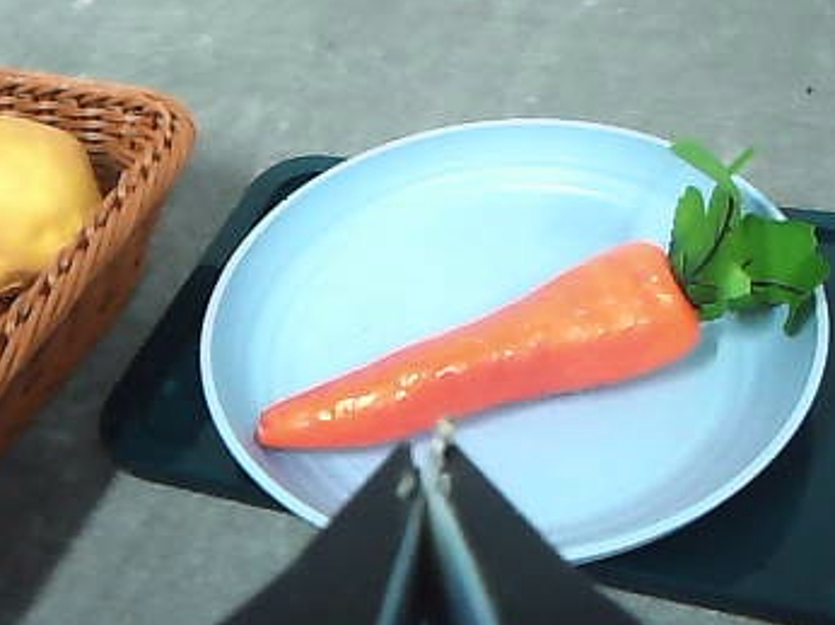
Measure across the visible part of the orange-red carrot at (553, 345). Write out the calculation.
Actual size ≈ 11.7 cm
Endpoints: (329, 448), (680, 287)
Apparent size = √((680 − 329)² + (448 − 287)²) = 386 px
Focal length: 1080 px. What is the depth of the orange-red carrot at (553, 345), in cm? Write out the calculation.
Depth = focal length × actual size ÷ apparent size = 1080 × 11.7 ÷ 386 = 32.7 cm
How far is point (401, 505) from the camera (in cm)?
10.9
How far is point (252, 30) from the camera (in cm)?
56.2
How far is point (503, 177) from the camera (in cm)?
41.7
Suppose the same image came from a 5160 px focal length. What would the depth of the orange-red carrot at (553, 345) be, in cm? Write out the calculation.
Depth = focal length × actual size ÷ apparent size = 5160 × 11.7 ÷ 386 = 156.4 cm
